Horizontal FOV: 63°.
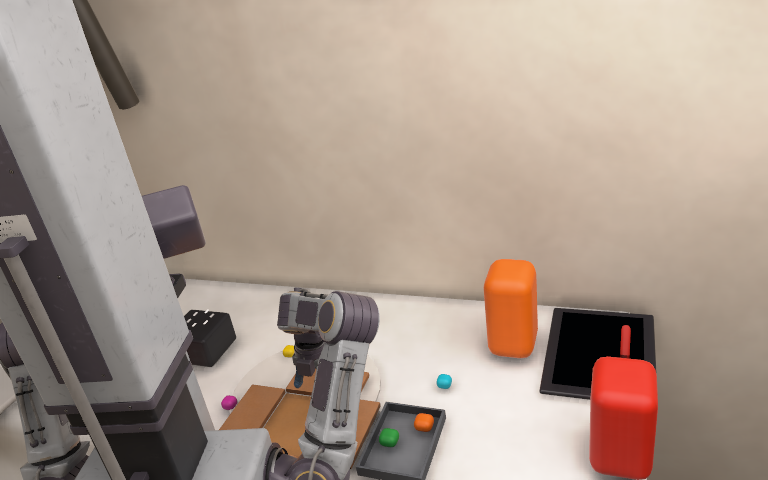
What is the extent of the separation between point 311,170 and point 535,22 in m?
0.690

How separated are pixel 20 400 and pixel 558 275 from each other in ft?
3.946

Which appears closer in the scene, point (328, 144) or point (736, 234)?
point (736, 234)

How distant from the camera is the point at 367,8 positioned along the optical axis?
4.683 feet

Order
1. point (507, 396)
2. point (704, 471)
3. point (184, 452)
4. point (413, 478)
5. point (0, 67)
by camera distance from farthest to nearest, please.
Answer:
point (704, 471)
point (507, 396)
point (413, 478)
point (184, 452)
point (0, 67)

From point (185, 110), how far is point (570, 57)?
1.025 meters

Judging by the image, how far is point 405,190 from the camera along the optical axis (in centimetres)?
163.0

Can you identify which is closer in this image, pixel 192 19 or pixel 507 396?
pixel 507 396

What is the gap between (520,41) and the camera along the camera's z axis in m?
1.354

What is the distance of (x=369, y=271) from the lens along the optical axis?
5.906 ft

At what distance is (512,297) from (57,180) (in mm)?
979

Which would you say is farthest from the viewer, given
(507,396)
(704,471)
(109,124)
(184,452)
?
(704,471)

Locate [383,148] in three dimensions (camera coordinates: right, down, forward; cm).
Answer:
(-0.1, -23.2, 159.0)

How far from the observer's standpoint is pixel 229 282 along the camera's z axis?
200.2cm

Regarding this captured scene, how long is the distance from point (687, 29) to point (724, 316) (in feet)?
2.280

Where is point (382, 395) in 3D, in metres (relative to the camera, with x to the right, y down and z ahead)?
(-0.003, 0.358, 1.445)

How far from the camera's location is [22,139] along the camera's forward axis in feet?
2.116

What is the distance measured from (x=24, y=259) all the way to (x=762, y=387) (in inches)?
64.67

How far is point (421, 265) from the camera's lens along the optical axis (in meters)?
1.730

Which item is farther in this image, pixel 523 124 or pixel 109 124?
pixel 523 124

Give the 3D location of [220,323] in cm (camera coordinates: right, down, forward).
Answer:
(-42.8, 21.9, 164.5)

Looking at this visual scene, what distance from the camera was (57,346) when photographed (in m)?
0.744

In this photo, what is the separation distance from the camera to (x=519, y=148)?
147.3 cm
